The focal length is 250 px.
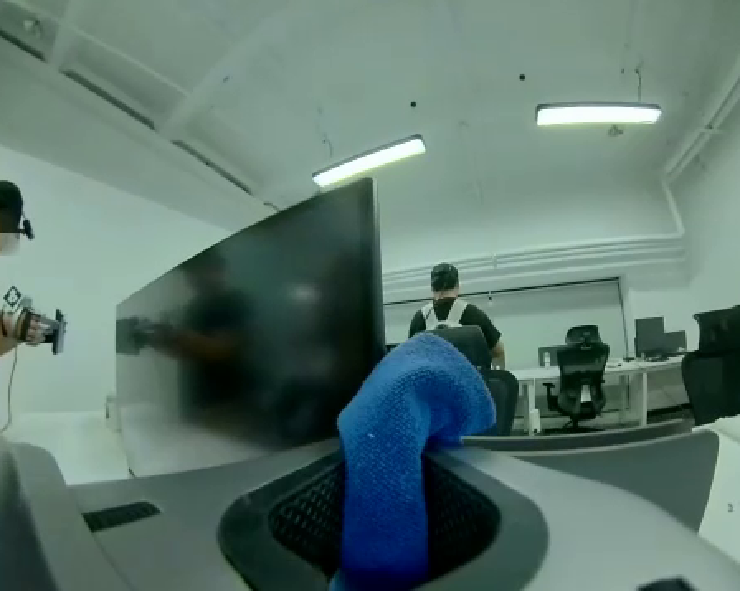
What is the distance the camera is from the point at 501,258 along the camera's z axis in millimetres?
2650

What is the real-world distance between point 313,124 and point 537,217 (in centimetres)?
296.6

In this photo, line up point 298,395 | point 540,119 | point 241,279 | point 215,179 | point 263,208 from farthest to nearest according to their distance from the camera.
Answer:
1. point 263,208
2. point 215,179
3. point 540,119
4. point 241,279
5. point 298,395

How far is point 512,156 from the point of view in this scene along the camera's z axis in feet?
8.561

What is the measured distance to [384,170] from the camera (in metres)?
3.142

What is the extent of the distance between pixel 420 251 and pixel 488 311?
4.197 feet

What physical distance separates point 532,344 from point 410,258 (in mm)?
2095

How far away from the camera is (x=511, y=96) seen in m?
1.927

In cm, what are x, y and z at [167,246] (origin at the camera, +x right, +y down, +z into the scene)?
(-199.6, -49.7, 211.3)

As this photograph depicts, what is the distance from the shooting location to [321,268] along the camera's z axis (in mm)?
127

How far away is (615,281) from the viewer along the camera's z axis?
2.511 metres

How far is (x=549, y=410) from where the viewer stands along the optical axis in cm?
232.3

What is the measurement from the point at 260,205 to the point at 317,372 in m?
3.927

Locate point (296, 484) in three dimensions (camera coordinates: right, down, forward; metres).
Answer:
(-0.027, 0.067, 0.074)

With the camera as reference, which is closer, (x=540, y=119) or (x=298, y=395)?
(x=298, y=395)

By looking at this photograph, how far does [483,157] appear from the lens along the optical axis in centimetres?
272.7

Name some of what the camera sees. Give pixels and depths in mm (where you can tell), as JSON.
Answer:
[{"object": "monitor", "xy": [260, 326], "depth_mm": 145}, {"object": "blue cloth", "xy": [400, 492]}]

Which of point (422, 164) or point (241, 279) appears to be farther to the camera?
point (422, 164)
